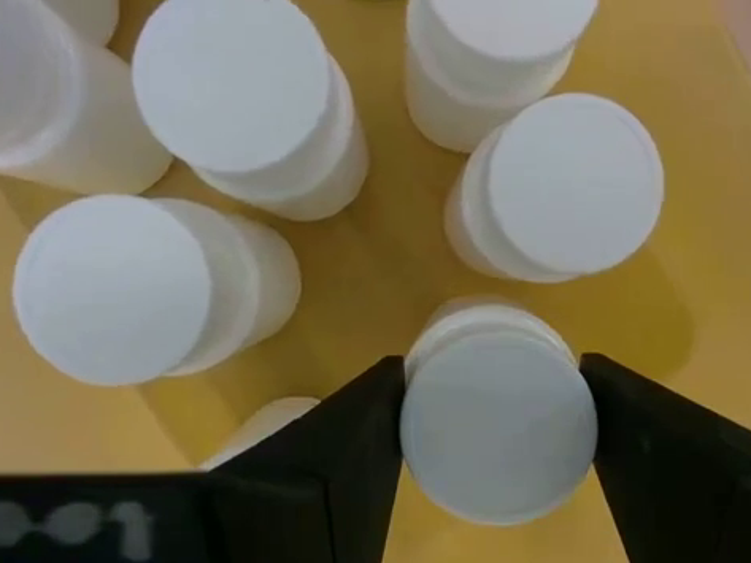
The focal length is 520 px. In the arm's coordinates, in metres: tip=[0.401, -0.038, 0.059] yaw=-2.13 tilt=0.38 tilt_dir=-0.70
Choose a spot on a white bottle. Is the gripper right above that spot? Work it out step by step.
White bottle: pixel (245, 95)
Spot straight below the gripper: (499, 378)
Offset right in the image: about -0.048 m
Offset up in the image: about 0.055 m
Image right, in the arm's axes = (cos(yaw), sin(yaw)) = (cos(-2.13), sin(-2.13)) = (-0.531, -0.848)
Image up, in the arm's axes = (-sin(yaw), cos(yaw)) = (0.848, -0.531)
Move = offset right * image right + offset up * image up = -0.048 * (-0.531, -0.848) + 0.055 * (0.848, -0.531) = (0.072, 0.011) m
Goal = tip + move = (0.401, -0.038) + (0.072, 0.011) = (0.473, -0.027) m
Distance to move = sqrt(0.072^2 + 0.011^2) = 0.073 m
Lined up (within 0.02 m)? 0.073 >= 0.02, so no
